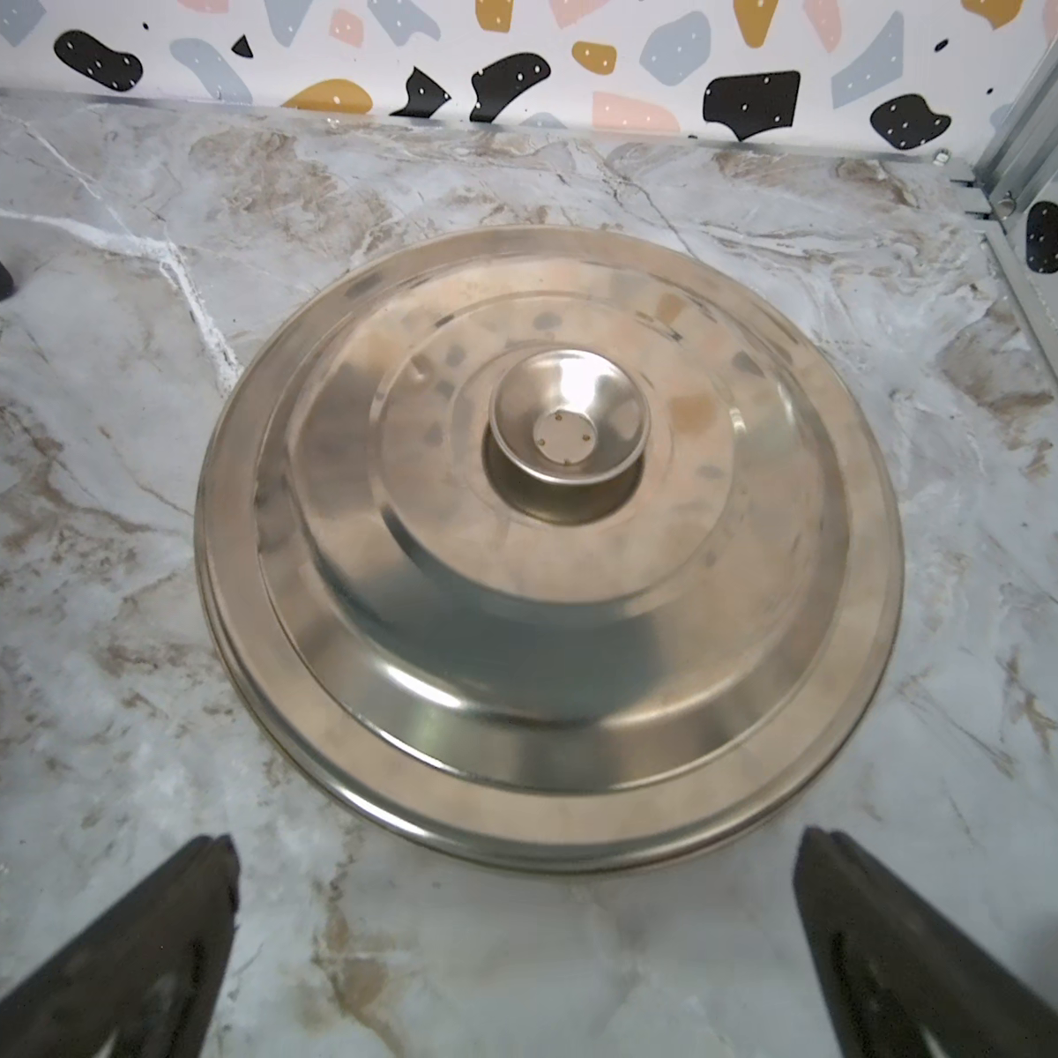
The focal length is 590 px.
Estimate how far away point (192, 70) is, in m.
0.363
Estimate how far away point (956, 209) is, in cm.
32.1
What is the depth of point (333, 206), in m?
0.302
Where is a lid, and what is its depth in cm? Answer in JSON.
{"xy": [552, 569], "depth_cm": 19.9}
